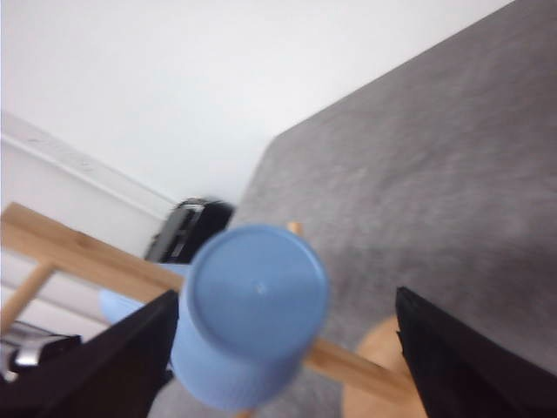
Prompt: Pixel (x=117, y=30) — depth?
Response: It's about 91.8 cm away.

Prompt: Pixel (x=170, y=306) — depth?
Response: It's about 11.5 cm away.

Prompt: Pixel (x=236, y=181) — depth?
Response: It's about 135.4 cm away.

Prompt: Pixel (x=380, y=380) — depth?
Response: It's about 31.5 cm away.

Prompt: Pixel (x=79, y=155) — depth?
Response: It's about 168.9 cm away.

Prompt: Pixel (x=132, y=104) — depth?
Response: It's about 117.5 cm away.

